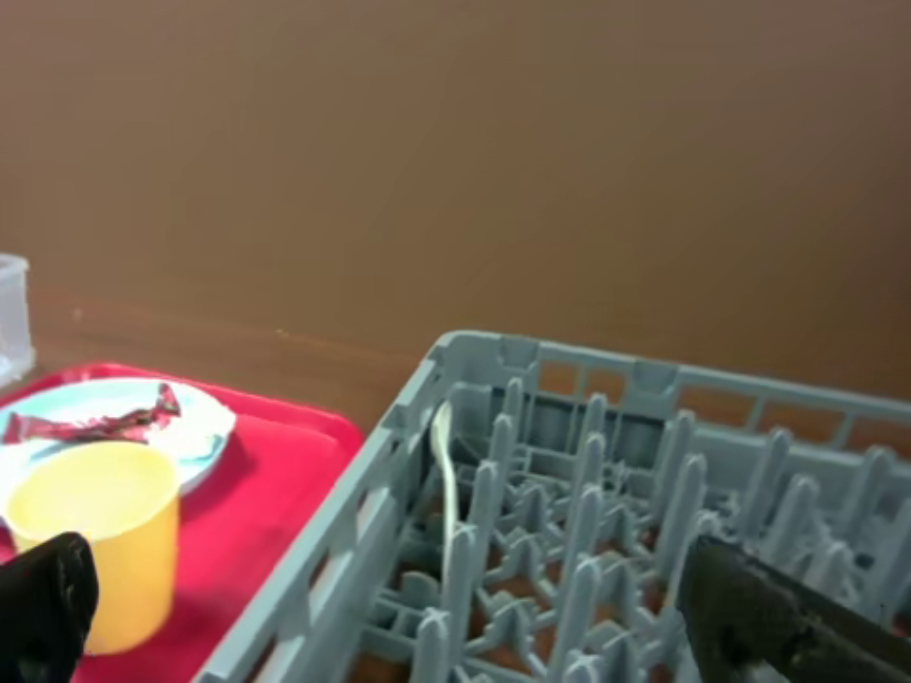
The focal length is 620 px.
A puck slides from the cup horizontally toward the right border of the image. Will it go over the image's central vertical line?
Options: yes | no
yes

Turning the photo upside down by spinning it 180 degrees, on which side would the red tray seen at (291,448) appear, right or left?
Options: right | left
right

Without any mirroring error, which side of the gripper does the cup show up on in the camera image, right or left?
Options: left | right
left

